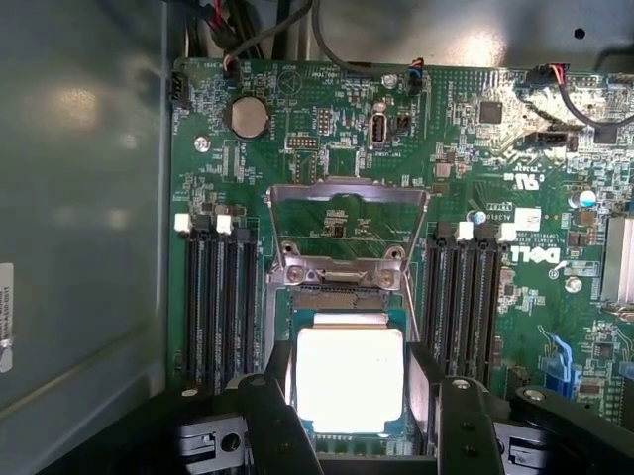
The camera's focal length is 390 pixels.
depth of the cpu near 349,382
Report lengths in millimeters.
It's roughly 141 mm from the lens.
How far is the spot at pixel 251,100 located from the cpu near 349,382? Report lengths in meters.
About 0.139 m, straight-line.
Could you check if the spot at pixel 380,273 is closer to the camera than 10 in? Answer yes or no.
yes
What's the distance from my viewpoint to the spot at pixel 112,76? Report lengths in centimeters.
The spot at pixel 112,76 sits about 14.8 cm away.
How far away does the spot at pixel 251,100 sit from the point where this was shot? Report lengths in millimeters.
Estimated at 193 mm.
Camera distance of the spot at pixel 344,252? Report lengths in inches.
Looks like 7.9 in.
